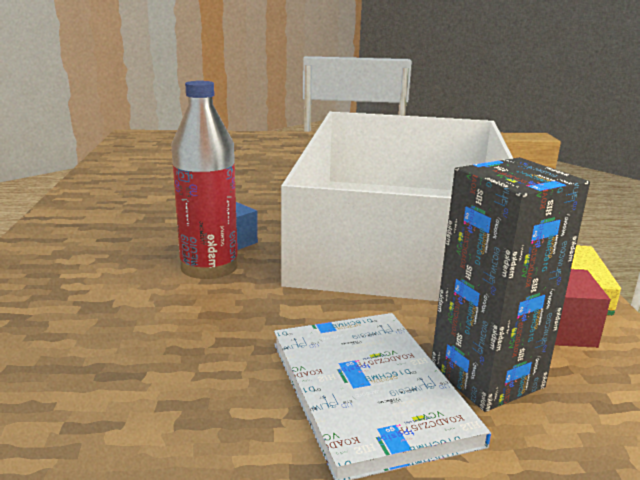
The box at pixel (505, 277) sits 44.6 cm from the camera.
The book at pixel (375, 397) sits 48.6 cm from the camera.
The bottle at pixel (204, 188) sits 65.2 cm from the camera.
